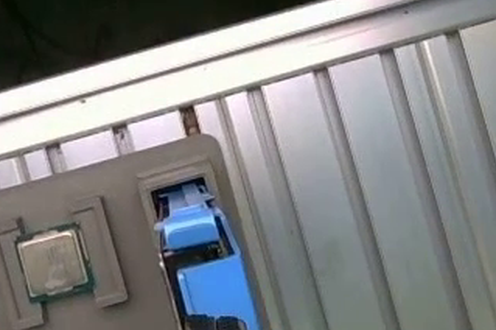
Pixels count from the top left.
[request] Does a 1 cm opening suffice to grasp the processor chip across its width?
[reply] nope
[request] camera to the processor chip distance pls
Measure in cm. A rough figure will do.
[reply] 33 cm or so.
